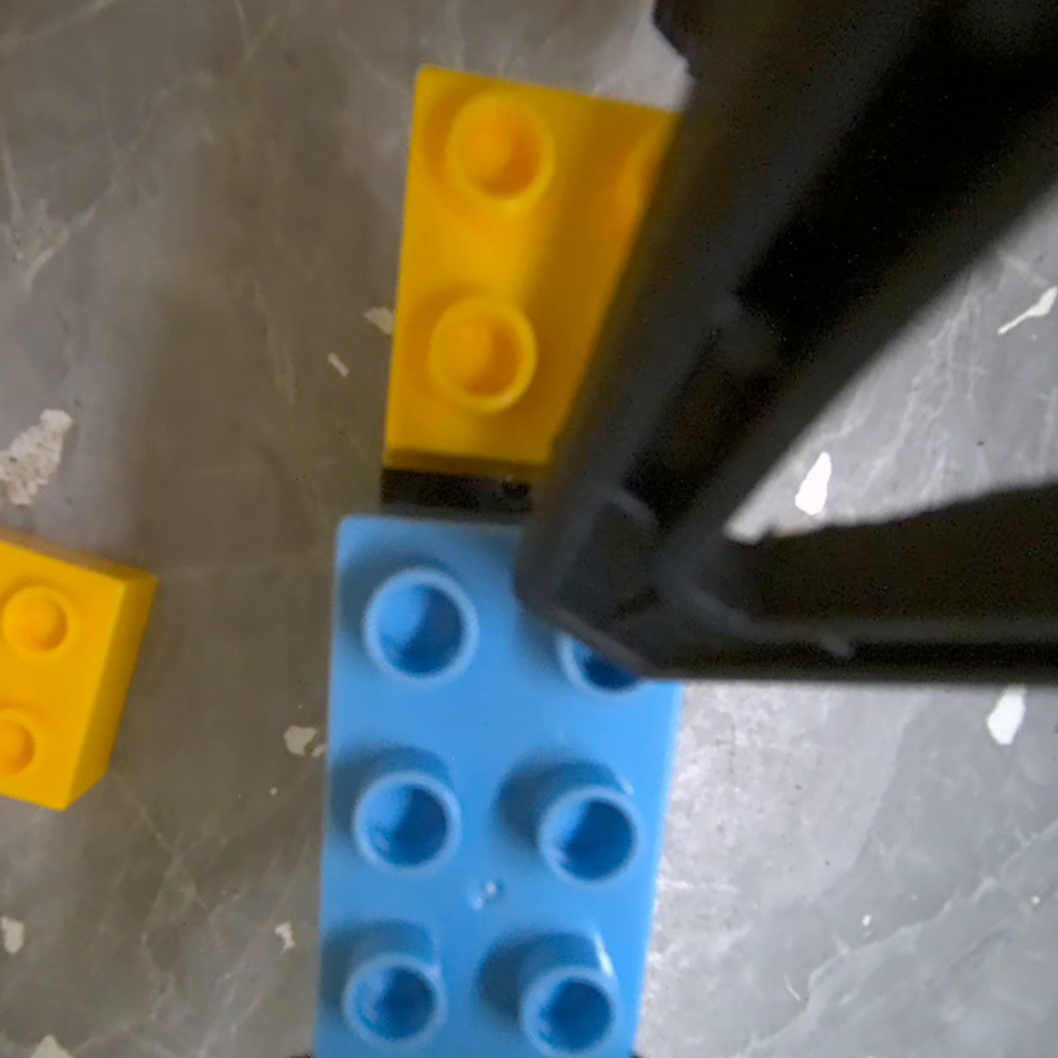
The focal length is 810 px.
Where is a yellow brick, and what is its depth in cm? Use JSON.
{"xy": [532, 165], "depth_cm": 7.1}
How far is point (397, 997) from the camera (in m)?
0.078
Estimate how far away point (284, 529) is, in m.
0.131
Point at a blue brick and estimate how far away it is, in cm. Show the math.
Pixel: (499, 752)
Edge pixels: (322, 859), (656, 875)
Size in pixels = sqrt((656 - 322)**2 + (875 - 859)**2) = 334 px
Real size ~ 3.1 cm
Depth = focal length * real size / size in pixels = 810 * 3.1 / 334 = 7.5 cm
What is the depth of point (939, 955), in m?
0.151
